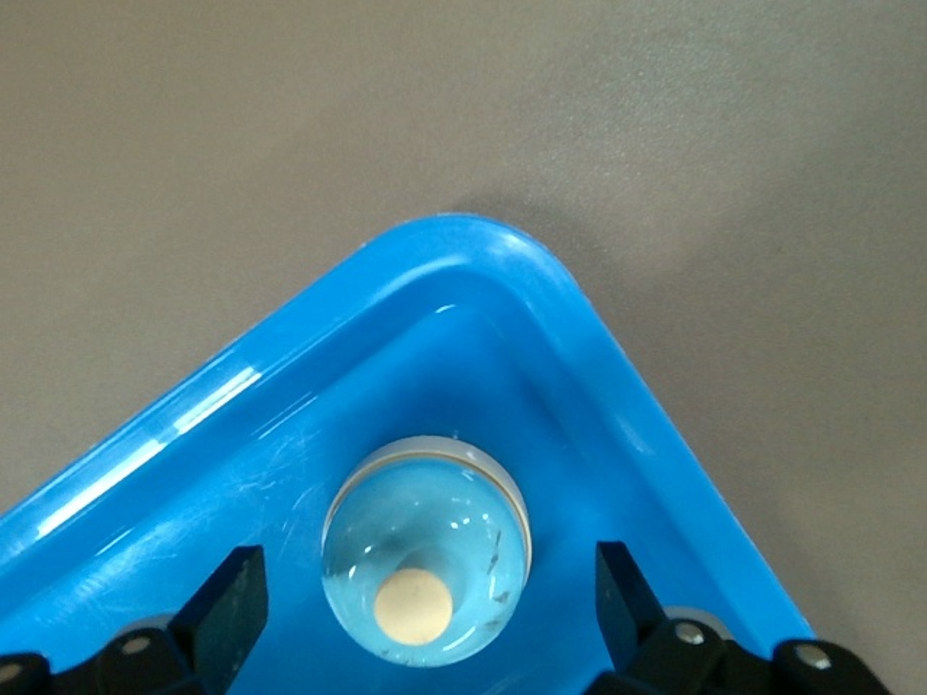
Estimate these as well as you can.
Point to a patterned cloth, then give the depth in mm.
This image doesn't seem to have a patterned cloth in it.
